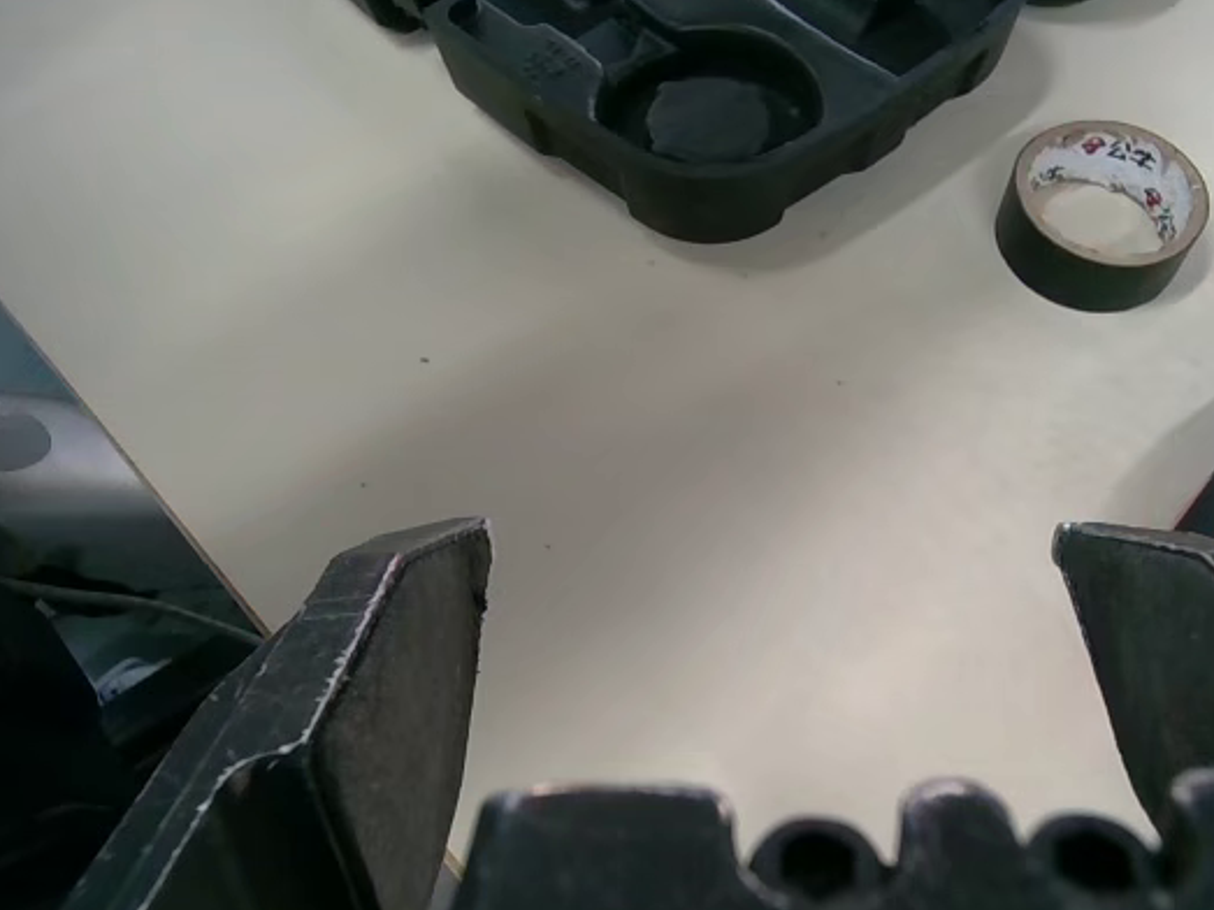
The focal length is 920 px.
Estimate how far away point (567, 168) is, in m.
0.250
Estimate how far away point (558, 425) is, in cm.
21.7
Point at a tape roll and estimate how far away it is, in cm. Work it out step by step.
Position in the image: (1103, 270)
Edges: (1011, 184), (1192, 249)
Apparent size = √((1192 - 1011)² + (249 - 184)²) = 192 px
Real size ≈ 4.8 cm
Distance = focal length · real size / apparent size = 920 · 4.8 / 192 = 23.0 cm
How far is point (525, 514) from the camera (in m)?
0.207
